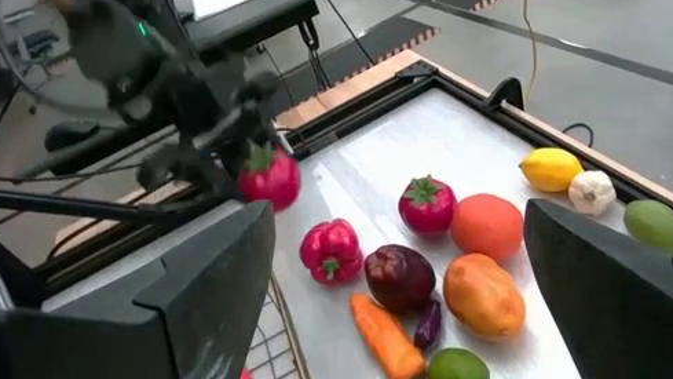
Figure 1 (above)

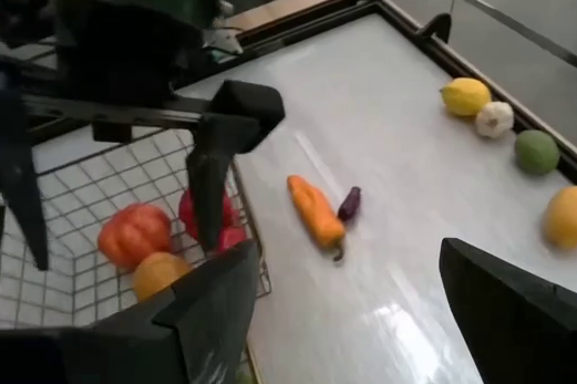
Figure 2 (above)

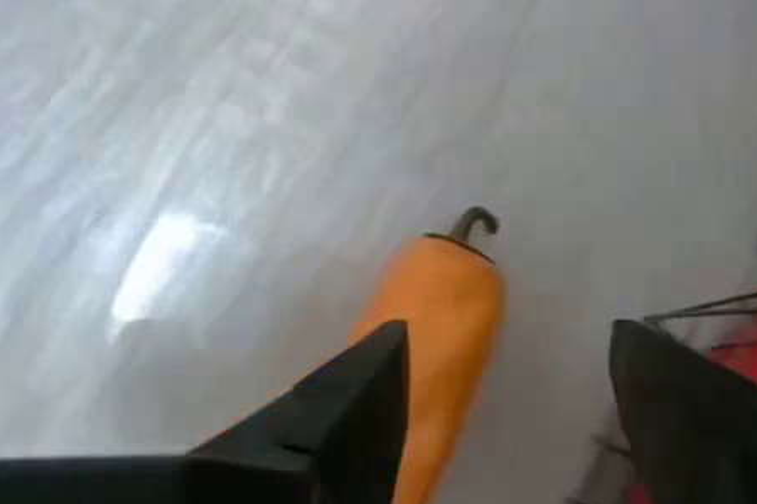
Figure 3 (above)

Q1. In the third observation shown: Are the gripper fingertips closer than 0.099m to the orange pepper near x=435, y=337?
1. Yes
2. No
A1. 1.

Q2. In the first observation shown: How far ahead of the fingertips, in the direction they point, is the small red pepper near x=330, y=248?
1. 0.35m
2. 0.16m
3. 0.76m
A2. 1.

